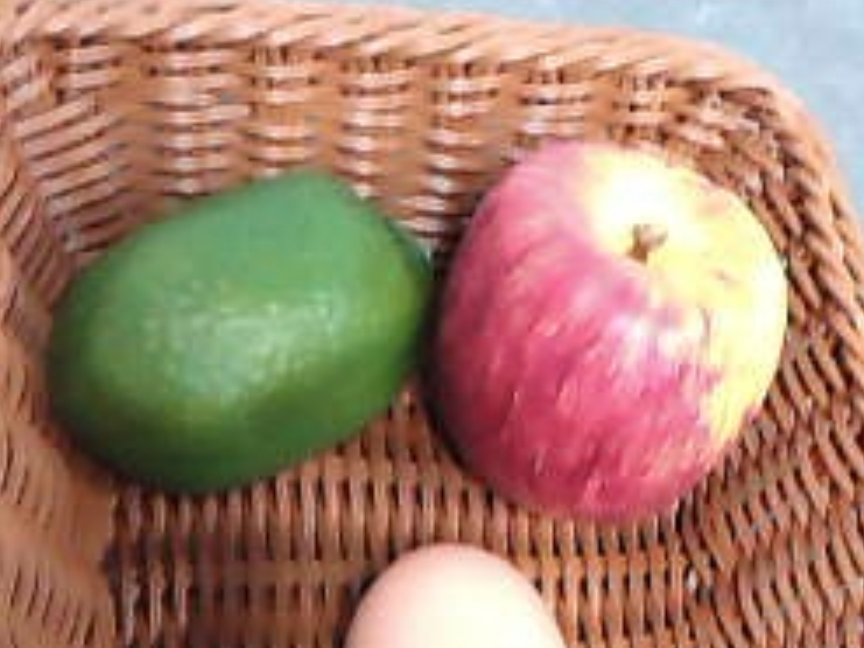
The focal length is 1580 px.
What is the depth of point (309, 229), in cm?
30.7
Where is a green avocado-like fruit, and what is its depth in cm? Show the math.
Position in the image: (246, 331)
Opposite edges: (65, 422), (418, 245)
Size in the image = sqrt((418 - 65)**2 + (422 - 245)**2) = 395 px
Real size ~ 7.9 cm
Depth = focal length * real size / size in the image = 1580 * 7.9 / 395 = 31.6 cm
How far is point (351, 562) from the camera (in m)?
0.34
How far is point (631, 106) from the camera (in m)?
0.36
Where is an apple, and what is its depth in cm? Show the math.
Position in the image: (613, 306)
Opposite edges: (522, 500), (686, 171)
Size in the image = sqrt((686 - 522)**2 + (500 - 171)**2) = 368 px
Real size ~ 7.6 cm
Depth = focal length * real size / size in the image = 1580 * 7.6 / 368 = 32.6 cm
